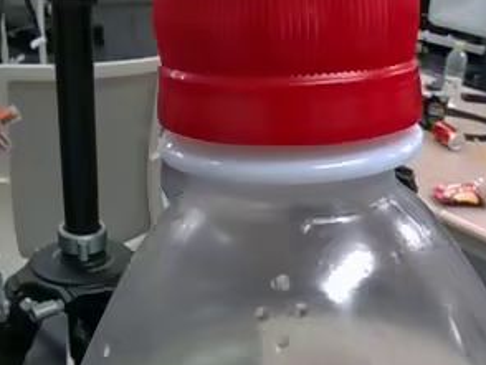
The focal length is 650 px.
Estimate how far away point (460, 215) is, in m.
1.372
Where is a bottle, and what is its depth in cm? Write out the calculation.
Location: (455, 70)
Edge pixels: (449, 99), (461, 41)
Size in pixels = sqrt((461 - 449)^2 + (99 - 41)^2) = 59 px
Real size: about 18.8 cm
Depth = focal length * real size / size in pixels = 650 * 18.8 / 59 = 207.1 cm
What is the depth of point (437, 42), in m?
6.525
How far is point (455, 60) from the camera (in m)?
2.125
